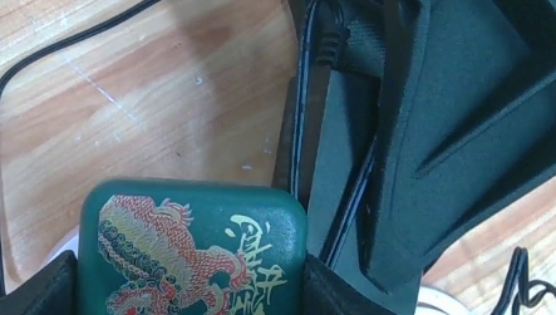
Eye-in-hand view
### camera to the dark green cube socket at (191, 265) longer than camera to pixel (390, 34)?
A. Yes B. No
B

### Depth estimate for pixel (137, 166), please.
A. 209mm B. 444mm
A

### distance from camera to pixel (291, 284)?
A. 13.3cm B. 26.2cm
A

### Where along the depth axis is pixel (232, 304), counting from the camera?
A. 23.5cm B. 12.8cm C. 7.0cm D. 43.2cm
B

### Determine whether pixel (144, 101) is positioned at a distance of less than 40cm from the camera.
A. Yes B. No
A

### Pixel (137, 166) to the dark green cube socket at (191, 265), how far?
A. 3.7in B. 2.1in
A

